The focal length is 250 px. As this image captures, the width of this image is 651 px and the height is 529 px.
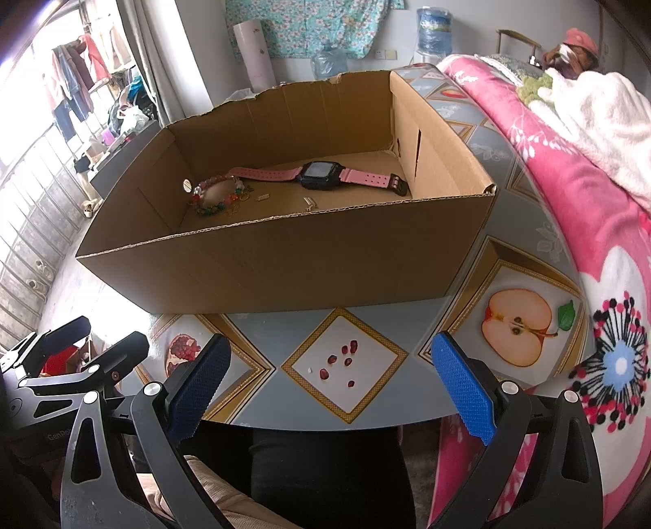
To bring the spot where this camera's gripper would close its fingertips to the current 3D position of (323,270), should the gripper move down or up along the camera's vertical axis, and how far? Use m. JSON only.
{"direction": "up", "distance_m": 0.035}

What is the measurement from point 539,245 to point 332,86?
26.3 cm

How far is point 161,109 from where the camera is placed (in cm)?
115.6

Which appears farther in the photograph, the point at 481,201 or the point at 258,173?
the point at 258,173

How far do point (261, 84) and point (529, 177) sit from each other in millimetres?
1921

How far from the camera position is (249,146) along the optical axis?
280mm

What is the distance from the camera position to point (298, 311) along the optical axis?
188mm

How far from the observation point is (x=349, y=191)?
25.6cm

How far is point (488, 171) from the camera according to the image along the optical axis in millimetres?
228

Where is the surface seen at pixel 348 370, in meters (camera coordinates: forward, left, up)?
(0.158, -0.010, -0.069)

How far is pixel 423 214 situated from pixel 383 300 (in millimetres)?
88

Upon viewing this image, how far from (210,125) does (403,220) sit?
283mm

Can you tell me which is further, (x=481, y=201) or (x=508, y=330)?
(x=508, y=330)

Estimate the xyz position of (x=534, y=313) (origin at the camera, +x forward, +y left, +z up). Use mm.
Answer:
(144, -157, -35)

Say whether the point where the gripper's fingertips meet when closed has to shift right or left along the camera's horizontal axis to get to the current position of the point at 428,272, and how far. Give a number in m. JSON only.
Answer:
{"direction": "right", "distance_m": 0.055}

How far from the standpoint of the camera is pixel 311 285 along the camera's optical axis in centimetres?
15.0

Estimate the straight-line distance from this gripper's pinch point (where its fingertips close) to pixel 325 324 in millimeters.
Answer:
50

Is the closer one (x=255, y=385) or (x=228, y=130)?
(x=255, y=385)

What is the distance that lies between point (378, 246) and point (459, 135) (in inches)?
11.02

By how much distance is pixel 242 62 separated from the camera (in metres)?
1.377

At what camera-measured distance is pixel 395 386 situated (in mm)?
148

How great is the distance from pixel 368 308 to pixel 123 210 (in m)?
0.258

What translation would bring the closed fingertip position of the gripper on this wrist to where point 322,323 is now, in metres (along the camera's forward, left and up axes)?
(0.051, 0.009, -0.004)

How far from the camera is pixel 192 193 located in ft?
1.007

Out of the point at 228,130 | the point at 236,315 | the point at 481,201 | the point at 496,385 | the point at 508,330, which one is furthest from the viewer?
the point at 228,130

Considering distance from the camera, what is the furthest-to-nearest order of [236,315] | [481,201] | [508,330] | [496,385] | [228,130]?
[228,130] > [236,315] > [508,330] > [481,201] > [496,385]

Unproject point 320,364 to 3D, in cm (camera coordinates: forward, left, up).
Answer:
(16.3, 0.8, -6.7)
